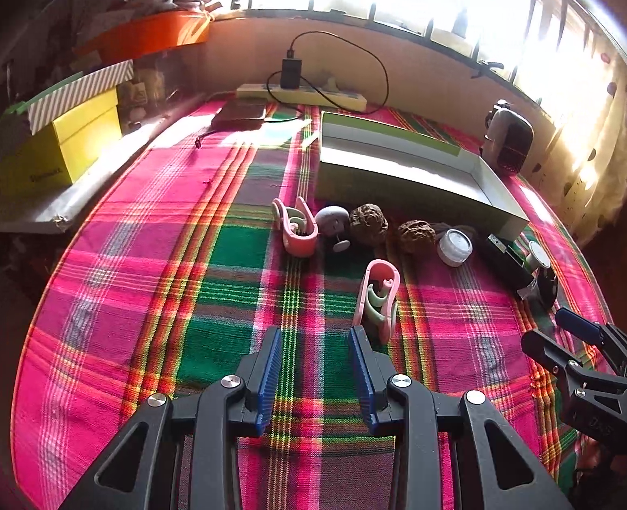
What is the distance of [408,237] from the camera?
16.8cm

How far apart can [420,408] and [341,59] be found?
2.067 ft

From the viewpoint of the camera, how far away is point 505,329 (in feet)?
0.482

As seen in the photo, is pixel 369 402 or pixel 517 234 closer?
pixel 369 402

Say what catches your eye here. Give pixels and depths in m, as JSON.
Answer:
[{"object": "charger", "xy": [291, 74], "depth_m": 0.396}, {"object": "small white jar", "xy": [455, 247], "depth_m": 0.171}]

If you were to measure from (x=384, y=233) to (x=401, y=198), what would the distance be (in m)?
0.055

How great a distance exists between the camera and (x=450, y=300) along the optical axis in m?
0.158

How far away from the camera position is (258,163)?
242 mm

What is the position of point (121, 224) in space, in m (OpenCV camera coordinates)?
(-0.162, -0.028, 0.165)

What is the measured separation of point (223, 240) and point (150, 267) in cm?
5.6

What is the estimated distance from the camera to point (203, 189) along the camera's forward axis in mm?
204

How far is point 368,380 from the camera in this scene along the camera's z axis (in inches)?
3.03

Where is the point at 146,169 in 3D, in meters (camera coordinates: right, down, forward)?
(-0.183, -0.097, 0.221)

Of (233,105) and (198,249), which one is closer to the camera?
(198,249)

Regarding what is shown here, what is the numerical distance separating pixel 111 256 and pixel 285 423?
16.7 cm

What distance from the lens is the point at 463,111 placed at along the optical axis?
19.66 inches

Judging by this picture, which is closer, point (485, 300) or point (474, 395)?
point (474, 395)

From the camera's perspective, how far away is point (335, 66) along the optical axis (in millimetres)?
458
